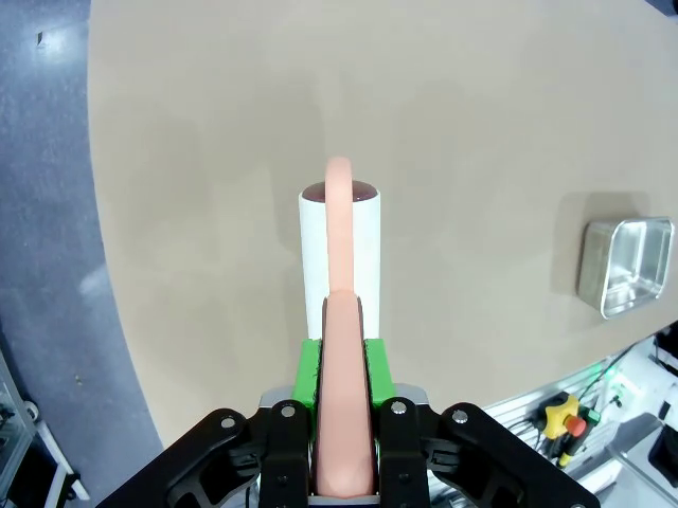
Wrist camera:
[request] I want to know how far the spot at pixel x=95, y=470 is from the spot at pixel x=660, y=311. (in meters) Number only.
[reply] 1.826
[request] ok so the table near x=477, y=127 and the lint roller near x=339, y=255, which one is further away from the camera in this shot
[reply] table
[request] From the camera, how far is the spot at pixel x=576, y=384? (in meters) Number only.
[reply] 0.738
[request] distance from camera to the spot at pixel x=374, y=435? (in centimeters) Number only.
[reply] 10.6
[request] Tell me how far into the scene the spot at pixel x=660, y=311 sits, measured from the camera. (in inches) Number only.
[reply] 21.5
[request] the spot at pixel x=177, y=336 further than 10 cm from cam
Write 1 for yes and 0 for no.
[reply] 1
